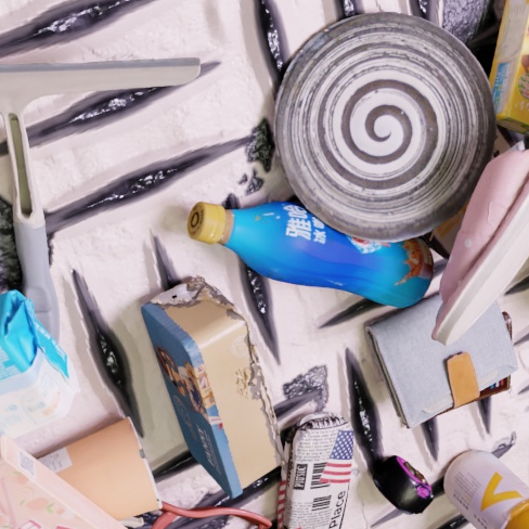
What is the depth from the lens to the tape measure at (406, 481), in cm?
98.0
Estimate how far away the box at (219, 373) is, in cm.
80.4
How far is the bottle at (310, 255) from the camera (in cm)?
80.3
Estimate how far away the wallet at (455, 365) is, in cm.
97.8
